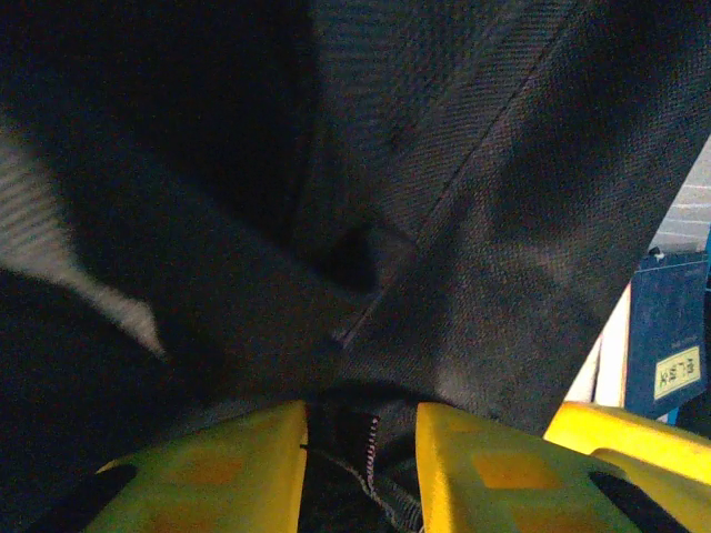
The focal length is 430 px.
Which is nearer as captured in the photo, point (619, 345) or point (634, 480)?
point (634, 480)

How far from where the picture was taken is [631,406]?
0.306m

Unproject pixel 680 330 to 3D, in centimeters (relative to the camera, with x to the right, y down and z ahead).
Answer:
(27.5, 5.5, 36.2)

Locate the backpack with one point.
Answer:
[501,222]

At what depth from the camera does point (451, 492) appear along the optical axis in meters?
0.060

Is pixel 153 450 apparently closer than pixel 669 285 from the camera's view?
Yes

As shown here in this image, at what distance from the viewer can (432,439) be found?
0.075 meters

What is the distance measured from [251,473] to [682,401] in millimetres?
450

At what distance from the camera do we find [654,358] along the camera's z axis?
0.332 metres

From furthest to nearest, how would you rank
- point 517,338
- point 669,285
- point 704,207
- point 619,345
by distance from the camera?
point 704,207 > point 669,285 > point 619,345 > point 517,338

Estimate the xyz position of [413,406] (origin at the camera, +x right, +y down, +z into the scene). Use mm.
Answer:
(14, 33, 101)

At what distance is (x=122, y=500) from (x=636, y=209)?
116 mm

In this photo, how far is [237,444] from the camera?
0.233 feet

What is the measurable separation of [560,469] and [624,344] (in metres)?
0.271

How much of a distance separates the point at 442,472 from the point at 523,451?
0.048 feet

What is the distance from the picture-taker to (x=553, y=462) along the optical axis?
0.215 ft

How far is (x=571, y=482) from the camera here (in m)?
0.060

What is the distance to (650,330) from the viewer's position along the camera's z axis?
1.042 ft

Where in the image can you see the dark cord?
[371, 490]
